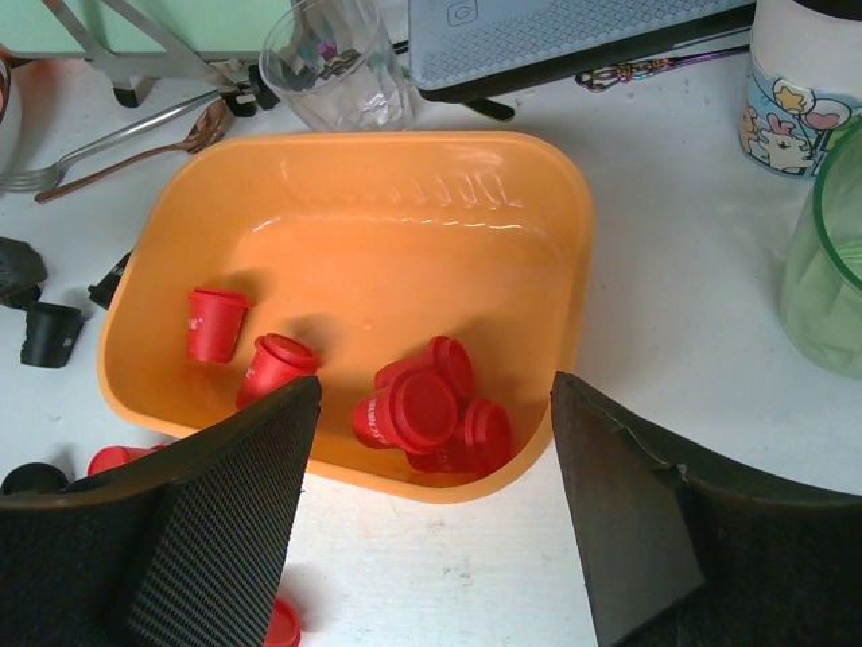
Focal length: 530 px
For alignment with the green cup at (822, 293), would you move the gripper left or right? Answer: Right
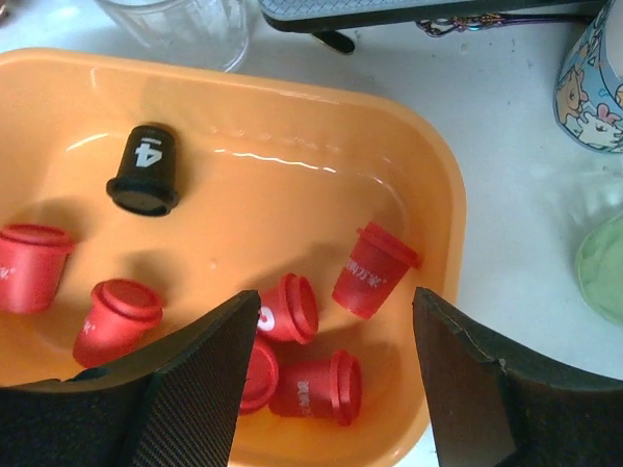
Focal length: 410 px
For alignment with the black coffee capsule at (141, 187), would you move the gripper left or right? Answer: Left
